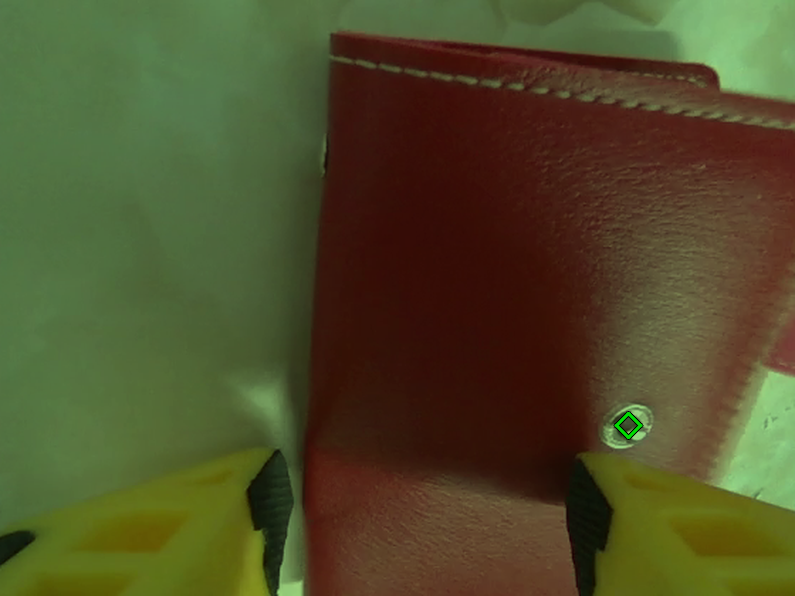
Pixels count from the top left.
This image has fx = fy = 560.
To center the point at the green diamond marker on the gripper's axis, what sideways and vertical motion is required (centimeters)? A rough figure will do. Right: 3 cm; up: 1 cm
